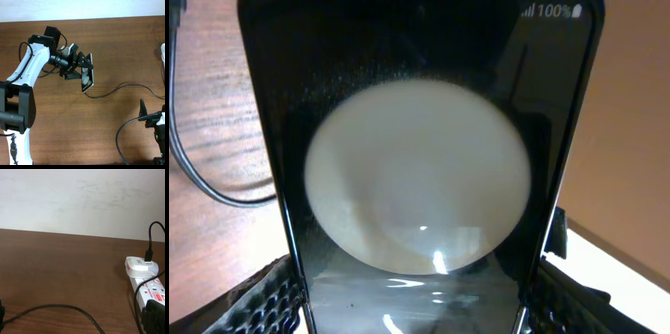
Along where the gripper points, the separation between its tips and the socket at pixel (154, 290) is 0.185 m.
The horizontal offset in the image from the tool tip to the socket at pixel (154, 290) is 0.170 m right.
